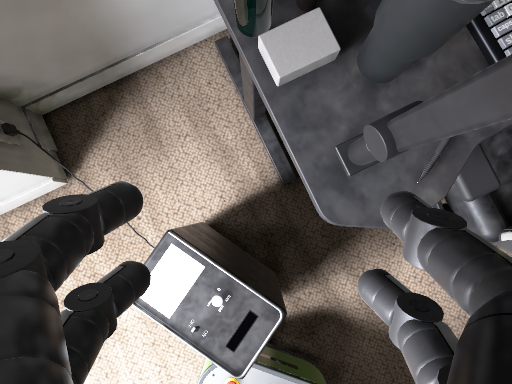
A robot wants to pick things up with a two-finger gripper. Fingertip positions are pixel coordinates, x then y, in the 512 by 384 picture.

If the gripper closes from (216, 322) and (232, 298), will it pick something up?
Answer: No

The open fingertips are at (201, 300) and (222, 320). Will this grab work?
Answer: No

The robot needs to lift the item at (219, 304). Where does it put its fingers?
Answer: [[209, 300], [228, 298]]

